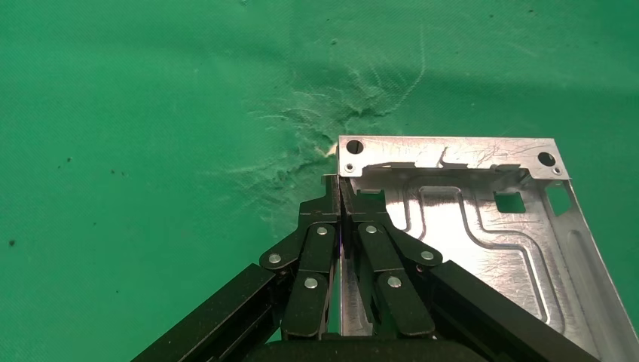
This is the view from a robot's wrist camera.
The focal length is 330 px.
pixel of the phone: not found
